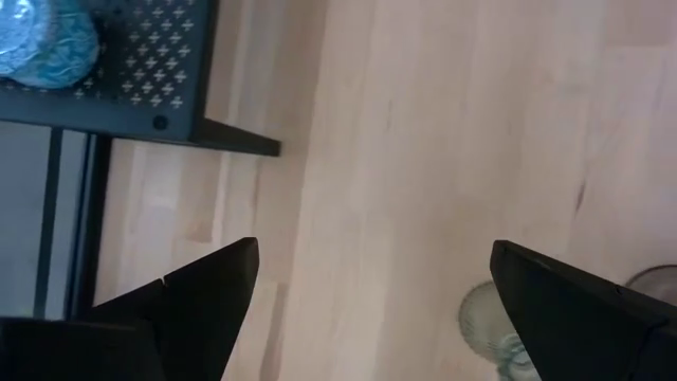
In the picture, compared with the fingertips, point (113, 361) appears lower.
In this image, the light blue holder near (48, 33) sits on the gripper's left.
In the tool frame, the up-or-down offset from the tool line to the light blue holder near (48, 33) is 75 mm up.
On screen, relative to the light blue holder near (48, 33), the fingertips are lower.
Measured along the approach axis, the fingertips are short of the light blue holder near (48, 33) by 113 mm.
